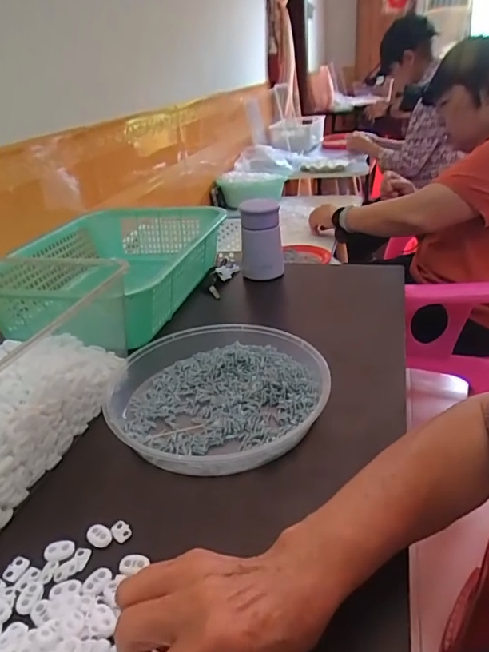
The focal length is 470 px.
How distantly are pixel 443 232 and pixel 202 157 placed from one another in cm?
110.2

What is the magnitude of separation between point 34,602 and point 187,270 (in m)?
0.55

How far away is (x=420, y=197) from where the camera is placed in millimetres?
1015

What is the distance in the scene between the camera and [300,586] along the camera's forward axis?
0.27 metres

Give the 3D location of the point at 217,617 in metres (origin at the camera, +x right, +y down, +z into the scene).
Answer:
(-0.014, 0.148, 0.241)

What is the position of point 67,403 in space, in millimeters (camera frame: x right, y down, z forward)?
(-172, 76, 461)

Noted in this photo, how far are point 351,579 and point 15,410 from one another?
313mm

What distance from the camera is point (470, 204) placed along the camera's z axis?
1.03m

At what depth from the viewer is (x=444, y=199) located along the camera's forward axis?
1.01 m

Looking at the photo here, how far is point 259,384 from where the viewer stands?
0.53 metres

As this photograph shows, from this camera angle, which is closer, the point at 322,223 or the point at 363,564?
the point at 363,564

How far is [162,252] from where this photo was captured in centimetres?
96.0

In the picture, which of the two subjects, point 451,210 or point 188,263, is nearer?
point 188,263

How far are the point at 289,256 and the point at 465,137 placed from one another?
54.2 cm

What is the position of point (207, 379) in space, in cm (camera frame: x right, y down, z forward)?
(-4.4, 6.4, 56.0)

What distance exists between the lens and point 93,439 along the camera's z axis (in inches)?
19.37

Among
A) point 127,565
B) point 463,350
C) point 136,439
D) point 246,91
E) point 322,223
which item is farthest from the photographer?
point 246,91

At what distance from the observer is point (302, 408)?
489mm

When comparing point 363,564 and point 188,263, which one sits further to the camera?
point 188,263

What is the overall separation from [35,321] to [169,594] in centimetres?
48.3

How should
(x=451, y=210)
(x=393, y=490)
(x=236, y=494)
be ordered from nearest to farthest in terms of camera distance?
(x=393, y=490) < (x=236, y=494) < (x=451, y=210)

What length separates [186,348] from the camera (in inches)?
23.88

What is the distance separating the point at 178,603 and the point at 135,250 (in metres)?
0.80
